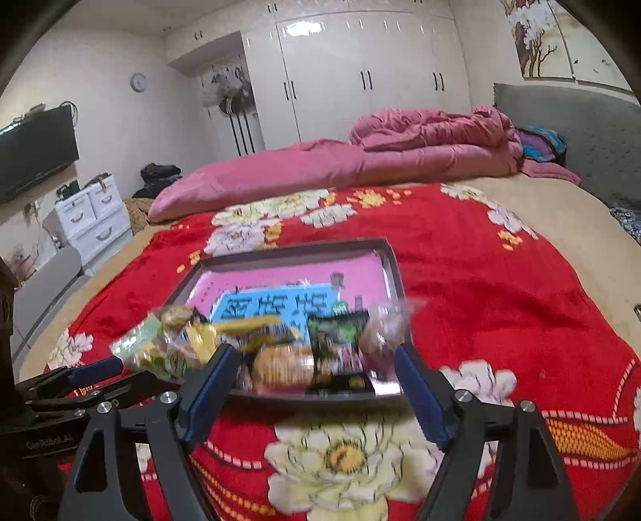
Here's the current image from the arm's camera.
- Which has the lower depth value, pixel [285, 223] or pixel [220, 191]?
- pixel [285, 223]
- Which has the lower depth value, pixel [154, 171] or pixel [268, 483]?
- pixel [268, 483]
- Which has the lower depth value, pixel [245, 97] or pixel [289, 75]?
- pixel [289, 75]
